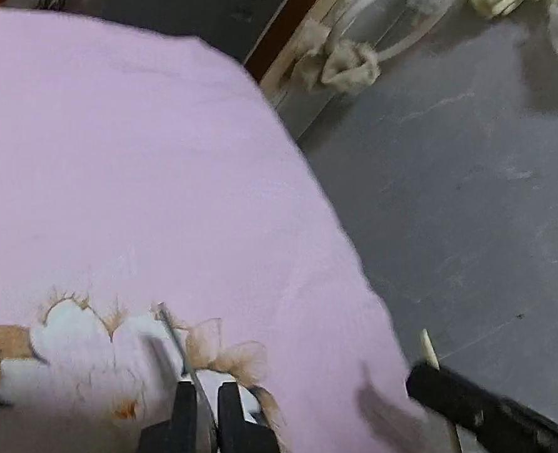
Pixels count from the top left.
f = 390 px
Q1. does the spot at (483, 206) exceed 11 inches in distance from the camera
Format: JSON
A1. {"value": true}

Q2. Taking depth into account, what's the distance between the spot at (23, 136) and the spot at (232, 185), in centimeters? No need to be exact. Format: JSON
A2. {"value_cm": 13}

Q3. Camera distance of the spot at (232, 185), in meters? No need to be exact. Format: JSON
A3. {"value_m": 0.24}

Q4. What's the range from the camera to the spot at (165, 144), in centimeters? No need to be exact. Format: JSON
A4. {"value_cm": 22}

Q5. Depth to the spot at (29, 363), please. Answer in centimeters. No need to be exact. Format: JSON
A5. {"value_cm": 11}

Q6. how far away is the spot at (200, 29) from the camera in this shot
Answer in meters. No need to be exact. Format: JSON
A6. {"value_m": 1.01}

